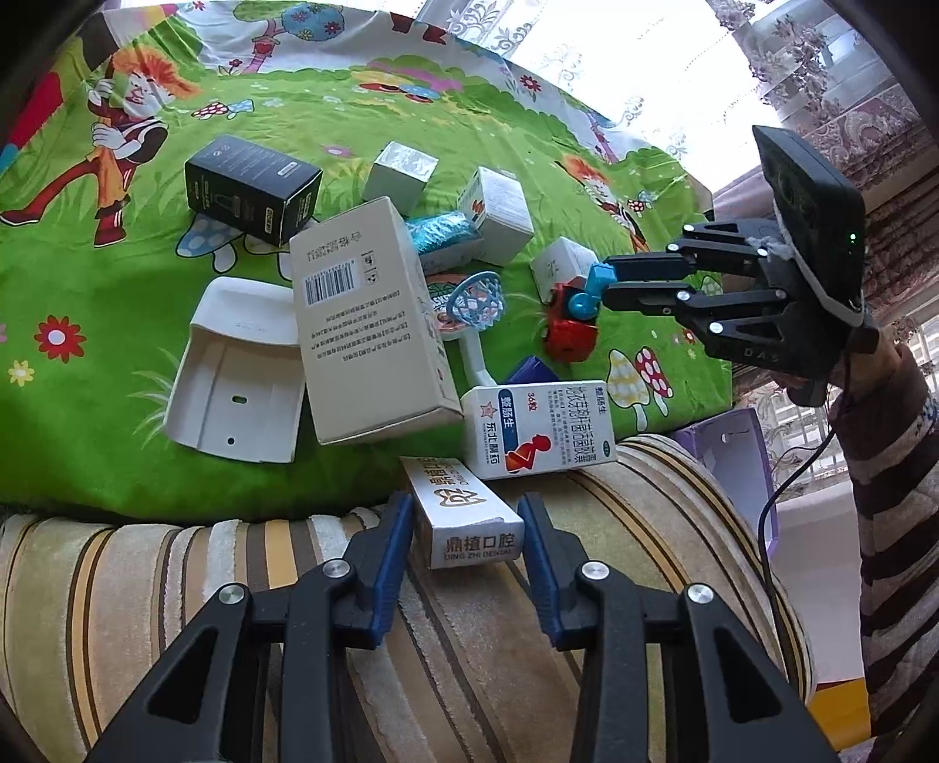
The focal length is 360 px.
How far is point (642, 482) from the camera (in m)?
0.190
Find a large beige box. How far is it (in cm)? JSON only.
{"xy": [369, 323], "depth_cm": 12.9}
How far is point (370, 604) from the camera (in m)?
0.070
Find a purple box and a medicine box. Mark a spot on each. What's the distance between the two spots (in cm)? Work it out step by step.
Purple box: pixel (739, 458), depth ≈ 49.2 cm
Medicine box: pixel (540, 428), depth ≈ 15.7 cm
Difference across the image ≈ 45.5 cm
Depth difference = 49.2 − 15.7 = 33.5 cm
Distance = √(difference across the image² + depth difference²) = √(45.5² + 33.5²) = 56.5 cm
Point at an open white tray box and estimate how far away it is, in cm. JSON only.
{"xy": [240, 375], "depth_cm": 15.1}
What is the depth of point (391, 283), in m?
0.130
